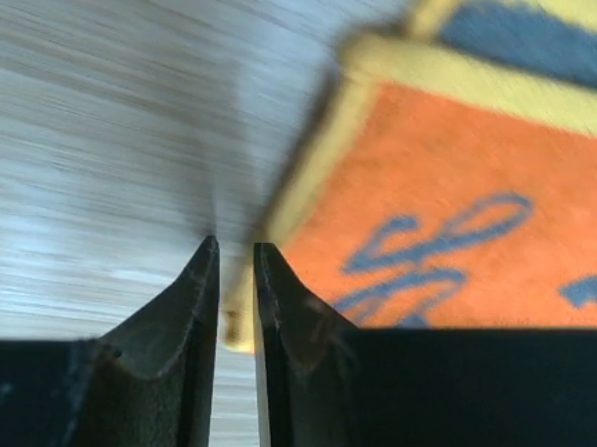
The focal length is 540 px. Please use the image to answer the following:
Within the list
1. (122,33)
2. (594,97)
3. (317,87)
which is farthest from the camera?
(594,97)

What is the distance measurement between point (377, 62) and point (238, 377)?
0.14 meters

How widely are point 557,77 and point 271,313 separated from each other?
9.5 centimetres

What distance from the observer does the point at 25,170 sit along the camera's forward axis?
117 mm

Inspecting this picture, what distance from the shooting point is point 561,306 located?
9.02 inches

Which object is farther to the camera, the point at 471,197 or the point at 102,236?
the point at 471,197

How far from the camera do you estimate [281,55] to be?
112 mm

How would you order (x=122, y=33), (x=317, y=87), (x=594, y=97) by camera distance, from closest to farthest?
(x=122, y=33) → (x=317, y=87) → (x=594, y=97)

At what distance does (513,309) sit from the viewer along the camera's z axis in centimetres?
22.2

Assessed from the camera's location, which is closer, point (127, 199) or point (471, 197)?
point (127, 199)

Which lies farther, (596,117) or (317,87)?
(596,117)

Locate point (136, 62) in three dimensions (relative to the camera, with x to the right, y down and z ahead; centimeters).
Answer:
(-3.3, -3.2, 10.5)

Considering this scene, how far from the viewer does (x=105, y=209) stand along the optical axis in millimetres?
131

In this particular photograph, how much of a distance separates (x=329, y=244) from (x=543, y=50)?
76 mm

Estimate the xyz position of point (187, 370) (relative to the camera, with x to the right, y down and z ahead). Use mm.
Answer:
(-13, 16, 61)

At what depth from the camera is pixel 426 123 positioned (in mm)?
136

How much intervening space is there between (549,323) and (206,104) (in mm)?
185

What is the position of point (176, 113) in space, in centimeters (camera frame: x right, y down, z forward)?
(-2.7, -2.4, 11.6)

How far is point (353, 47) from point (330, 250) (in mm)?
69

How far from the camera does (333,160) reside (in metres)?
0.14

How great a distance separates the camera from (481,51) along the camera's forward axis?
124 mm

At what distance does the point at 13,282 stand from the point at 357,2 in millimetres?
114

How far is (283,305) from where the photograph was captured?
98 millimetres
